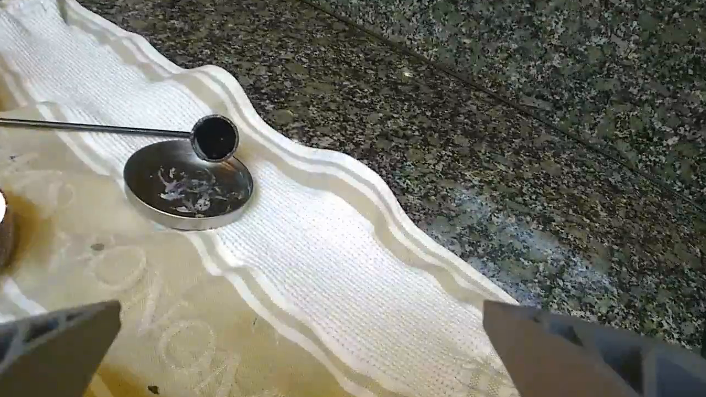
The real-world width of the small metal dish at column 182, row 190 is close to 8.3 centimetres.
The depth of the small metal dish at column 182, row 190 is 34.2 centimetres.
